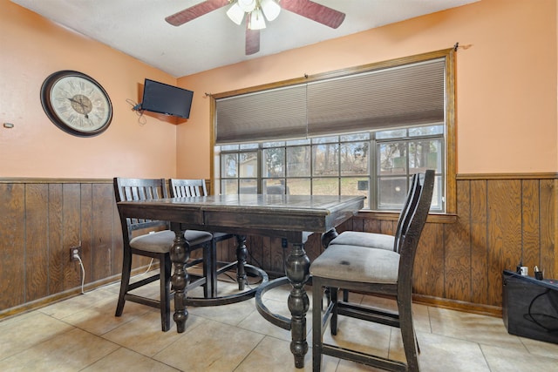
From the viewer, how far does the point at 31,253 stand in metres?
2.01

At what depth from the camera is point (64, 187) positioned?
7.27 feet

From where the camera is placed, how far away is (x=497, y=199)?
190 cm

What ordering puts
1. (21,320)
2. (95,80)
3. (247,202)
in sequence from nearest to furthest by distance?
(247,202) < (21,320) < (95,80)

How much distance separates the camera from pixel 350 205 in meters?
1.55

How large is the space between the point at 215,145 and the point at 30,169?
5.44ft

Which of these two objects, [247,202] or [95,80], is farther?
[95,80]

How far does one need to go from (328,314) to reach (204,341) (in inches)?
31.4

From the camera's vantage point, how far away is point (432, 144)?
7.19 ft

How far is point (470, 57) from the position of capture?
197 cm

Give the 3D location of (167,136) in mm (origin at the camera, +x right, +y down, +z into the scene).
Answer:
(-1404, -628, 3207)

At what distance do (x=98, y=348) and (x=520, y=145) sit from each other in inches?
122

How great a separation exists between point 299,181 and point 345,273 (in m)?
1.58

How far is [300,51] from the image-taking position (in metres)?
2.60

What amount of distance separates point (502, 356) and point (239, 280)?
1.88 m

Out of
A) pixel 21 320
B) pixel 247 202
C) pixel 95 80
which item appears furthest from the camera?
pixel 95 80

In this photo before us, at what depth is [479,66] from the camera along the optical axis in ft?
6.39

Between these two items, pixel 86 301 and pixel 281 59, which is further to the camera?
pixel 281 59

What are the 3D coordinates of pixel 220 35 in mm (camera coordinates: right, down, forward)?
(-555, -1422, 2395)

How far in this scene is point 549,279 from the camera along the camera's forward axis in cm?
168

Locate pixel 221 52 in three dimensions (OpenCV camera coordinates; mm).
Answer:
(-608, -1421, 2705)

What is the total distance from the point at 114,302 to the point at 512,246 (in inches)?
123

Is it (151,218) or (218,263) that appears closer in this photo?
(151,218)
